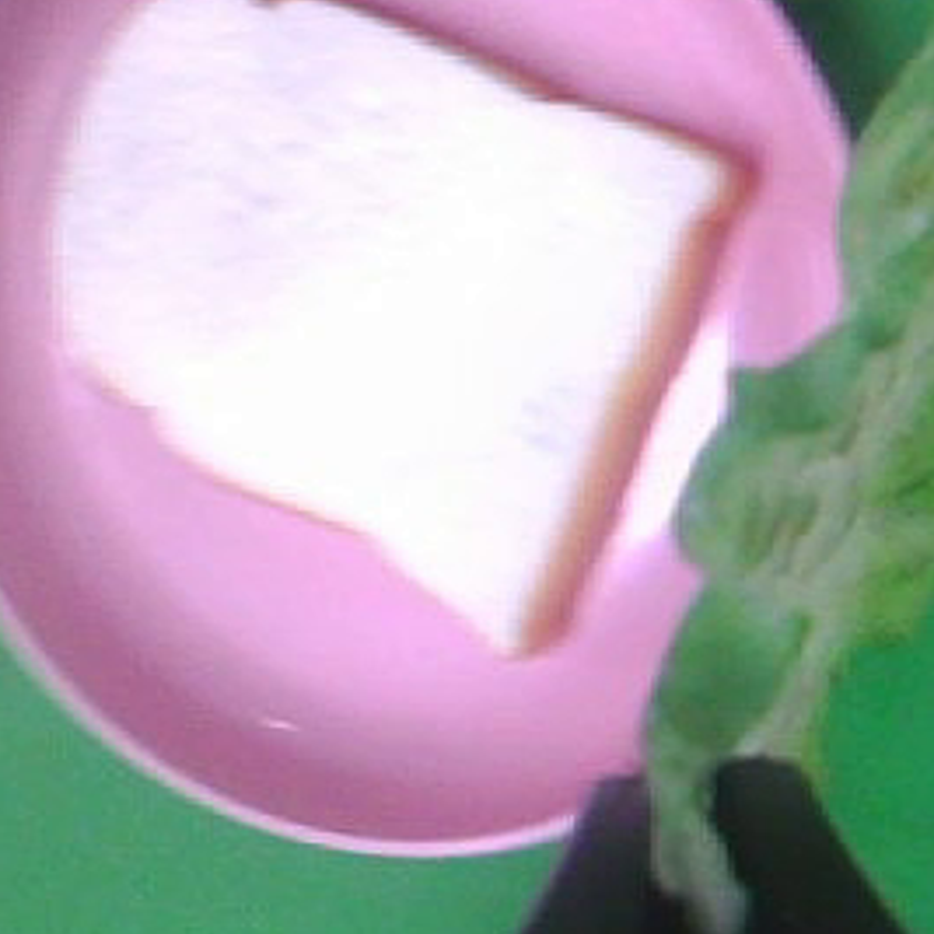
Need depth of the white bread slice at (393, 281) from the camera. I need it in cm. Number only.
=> 34.4
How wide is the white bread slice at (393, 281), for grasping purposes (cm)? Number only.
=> 9.7
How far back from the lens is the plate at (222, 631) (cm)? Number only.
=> 37.7
